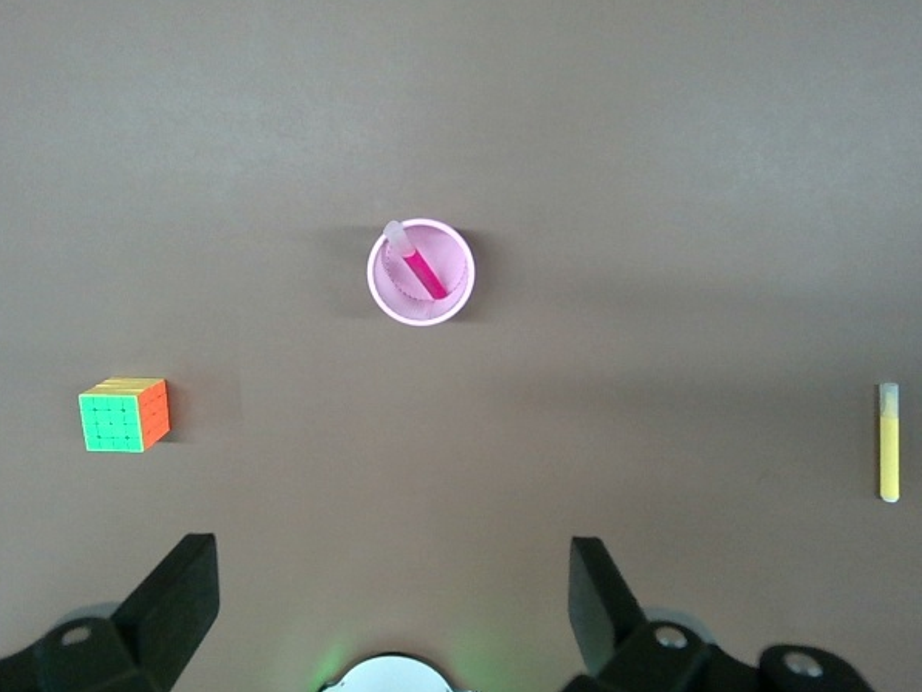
Hand cam up/down from the gripper's centerline for the pink cup:
Up
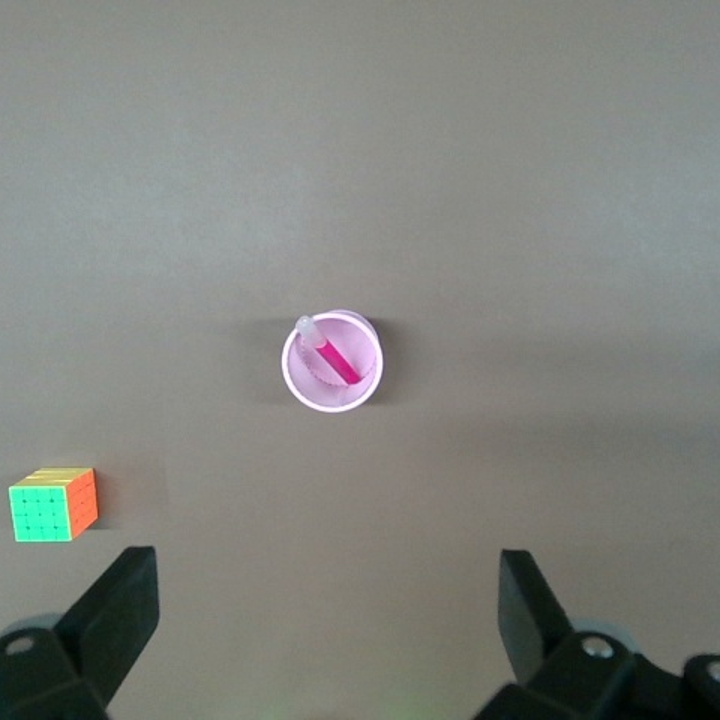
Hand cam up/down from the gripper's centerline for the pink marker:
Up
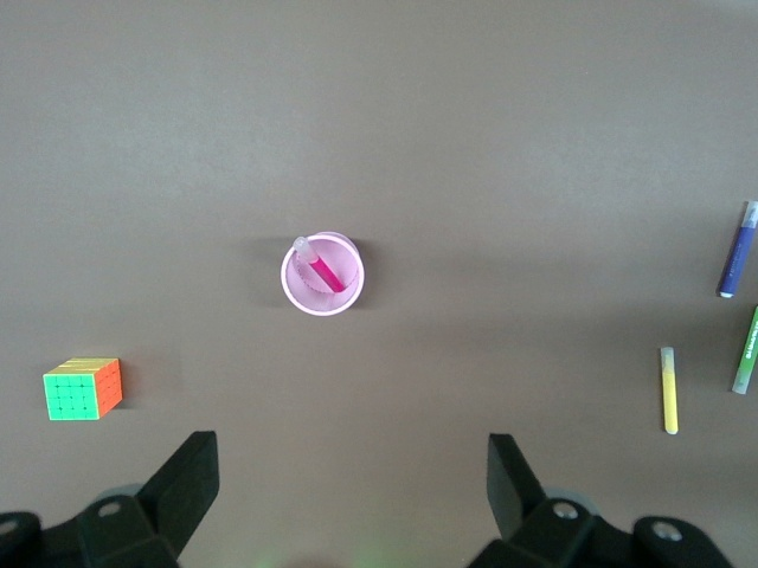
Hand cam up/down from the gripper's centerline for the pink cup:
Up
